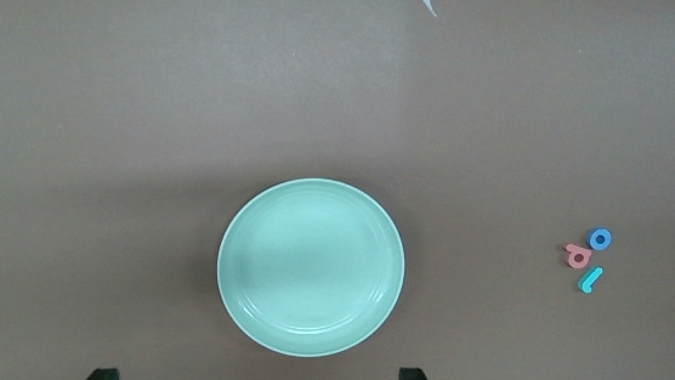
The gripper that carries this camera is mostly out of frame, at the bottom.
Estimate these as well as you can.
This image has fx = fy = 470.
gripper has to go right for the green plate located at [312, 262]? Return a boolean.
true

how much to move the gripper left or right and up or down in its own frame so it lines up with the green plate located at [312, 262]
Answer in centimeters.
3.4 centimeters to the right, 3.7 centimeters down

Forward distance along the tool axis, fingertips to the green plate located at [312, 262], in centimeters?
35.2 centimeters

